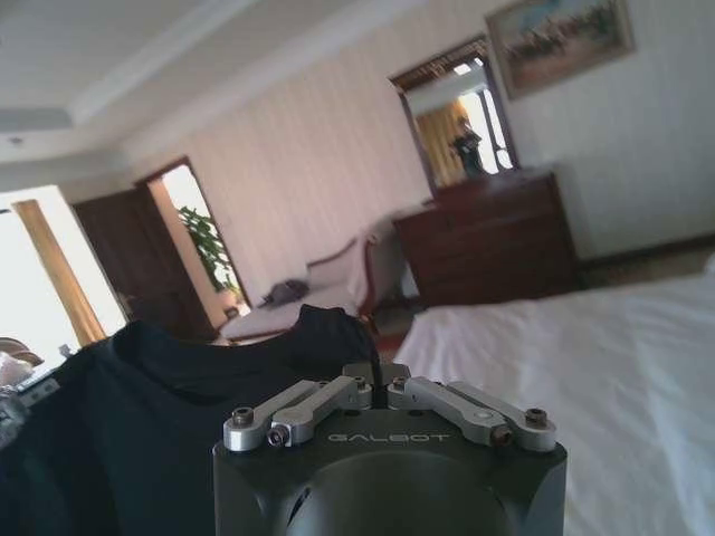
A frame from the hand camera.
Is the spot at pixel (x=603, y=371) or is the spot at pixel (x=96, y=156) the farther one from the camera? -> The spot at pixel (x=96, y=156)
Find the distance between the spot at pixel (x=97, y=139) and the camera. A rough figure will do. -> Approx. 4.2m
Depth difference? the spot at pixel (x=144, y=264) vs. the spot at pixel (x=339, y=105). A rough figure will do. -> Approx. 1.1m
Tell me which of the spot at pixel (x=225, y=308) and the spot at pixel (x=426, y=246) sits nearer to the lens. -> The spot at pixel (x=426, y=246)
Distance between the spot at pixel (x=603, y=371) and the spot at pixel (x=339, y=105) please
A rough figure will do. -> Approx. 3.2m
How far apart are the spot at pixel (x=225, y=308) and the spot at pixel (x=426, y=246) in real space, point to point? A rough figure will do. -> Approx. 3.3m
